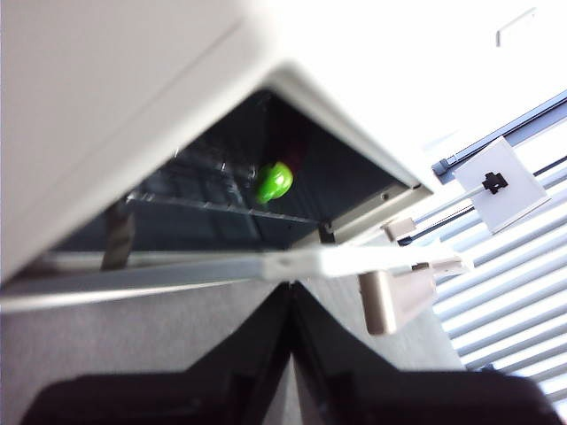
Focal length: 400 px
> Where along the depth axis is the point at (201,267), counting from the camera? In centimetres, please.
13.1 centimetres.
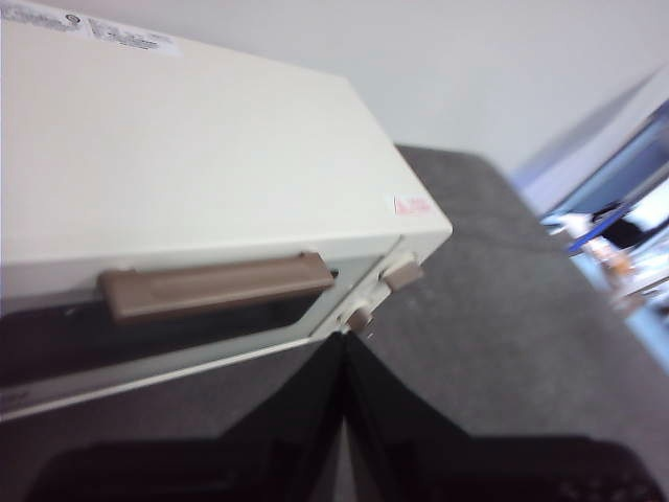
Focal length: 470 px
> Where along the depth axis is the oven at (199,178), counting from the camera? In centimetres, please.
28.7 centimetres.
